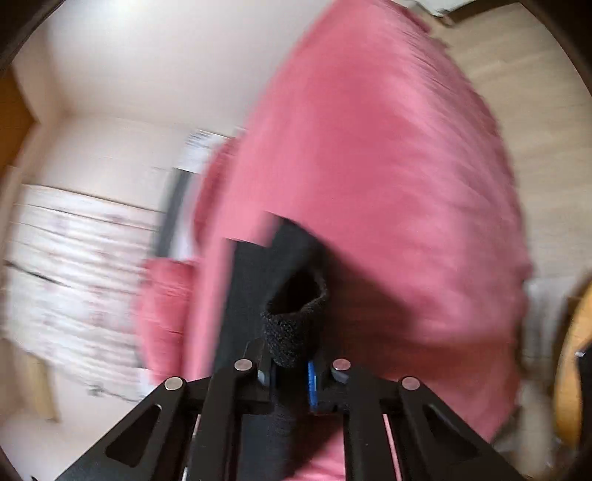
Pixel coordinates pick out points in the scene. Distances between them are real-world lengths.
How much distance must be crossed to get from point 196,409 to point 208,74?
6.807 ft

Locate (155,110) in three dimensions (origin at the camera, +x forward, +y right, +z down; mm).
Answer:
(1688, -1433, -1538)

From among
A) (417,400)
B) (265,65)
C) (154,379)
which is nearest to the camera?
(417,400)

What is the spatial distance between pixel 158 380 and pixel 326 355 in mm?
1387

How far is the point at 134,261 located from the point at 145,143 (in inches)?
52.31

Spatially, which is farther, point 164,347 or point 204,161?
point 204,161

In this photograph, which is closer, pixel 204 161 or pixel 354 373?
pixel 354 373

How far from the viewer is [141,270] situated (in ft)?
5.648

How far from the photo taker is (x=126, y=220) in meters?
1.684

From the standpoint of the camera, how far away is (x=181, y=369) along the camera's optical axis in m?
1.081

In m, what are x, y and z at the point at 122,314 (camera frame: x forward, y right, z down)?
(1.573, -1.532, 0.527)

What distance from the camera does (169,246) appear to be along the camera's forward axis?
181.7cm

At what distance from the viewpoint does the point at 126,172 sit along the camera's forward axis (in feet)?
5.808

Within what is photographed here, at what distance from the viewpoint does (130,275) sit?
5.458 feet

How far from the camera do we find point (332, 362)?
0.082 metres

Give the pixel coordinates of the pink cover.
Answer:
(389, 166)

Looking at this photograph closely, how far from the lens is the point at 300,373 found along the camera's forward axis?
0.091 metres
